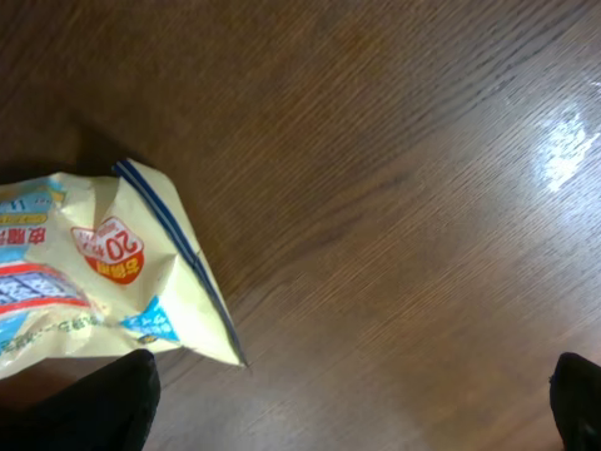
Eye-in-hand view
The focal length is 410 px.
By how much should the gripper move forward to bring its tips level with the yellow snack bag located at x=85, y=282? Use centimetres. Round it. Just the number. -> 9
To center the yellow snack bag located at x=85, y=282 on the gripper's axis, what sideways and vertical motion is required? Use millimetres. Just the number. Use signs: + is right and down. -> -127, 34
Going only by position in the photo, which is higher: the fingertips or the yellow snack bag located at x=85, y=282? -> the yellow snack bag located at x=85, y=282
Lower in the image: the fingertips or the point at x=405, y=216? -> the fingertips
